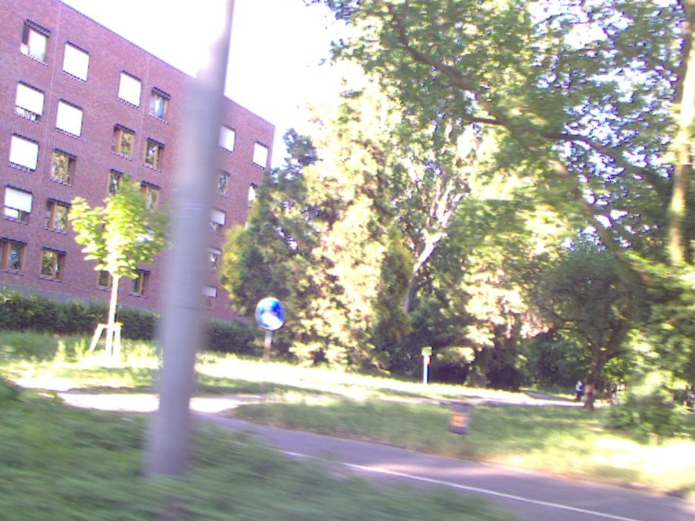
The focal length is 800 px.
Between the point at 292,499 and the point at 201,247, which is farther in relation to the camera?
the point at 292,499

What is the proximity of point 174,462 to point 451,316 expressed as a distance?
160 feet

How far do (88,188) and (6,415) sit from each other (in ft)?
164

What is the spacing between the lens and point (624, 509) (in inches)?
372

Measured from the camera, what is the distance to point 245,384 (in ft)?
68.5

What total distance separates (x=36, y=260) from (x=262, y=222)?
15.6 meters

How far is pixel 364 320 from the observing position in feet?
134

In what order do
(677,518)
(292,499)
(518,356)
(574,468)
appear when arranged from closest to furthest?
(292,499) < (677,518) < (574,468) < (518,356)

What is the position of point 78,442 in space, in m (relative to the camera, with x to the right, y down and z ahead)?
(-1.97, 1.27, 5.62)

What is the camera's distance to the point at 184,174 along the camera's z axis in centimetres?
497

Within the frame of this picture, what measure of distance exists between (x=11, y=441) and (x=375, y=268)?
35120mm

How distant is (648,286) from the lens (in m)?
23.1

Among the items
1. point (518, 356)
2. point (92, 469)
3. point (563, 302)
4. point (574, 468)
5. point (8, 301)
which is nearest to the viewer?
point (92, 469)

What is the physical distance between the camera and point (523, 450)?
12.7 m

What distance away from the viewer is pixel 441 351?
46782mm

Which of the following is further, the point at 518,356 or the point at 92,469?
the point at 518,356

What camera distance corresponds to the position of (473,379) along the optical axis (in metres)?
46.8

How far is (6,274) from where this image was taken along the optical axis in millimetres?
47369

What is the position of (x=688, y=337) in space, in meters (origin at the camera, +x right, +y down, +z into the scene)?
(9.57, 2.14, 23.07)

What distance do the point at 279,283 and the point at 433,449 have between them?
28.7 m

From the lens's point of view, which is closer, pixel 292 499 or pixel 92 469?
pixel 92 469

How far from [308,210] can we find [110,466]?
37.0 m

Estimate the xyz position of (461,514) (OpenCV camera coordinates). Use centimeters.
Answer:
(79, 168, 540)
